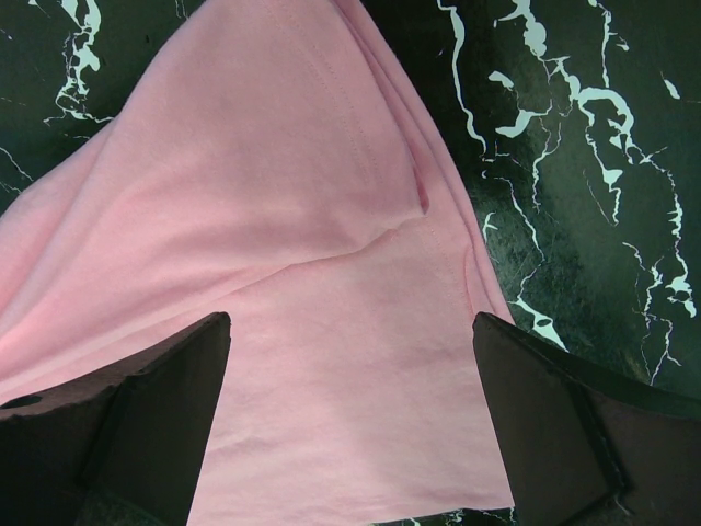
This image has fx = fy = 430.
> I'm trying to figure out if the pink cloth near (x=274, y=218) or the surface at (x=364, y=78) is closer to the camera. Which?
surface at (x=364, y=78)
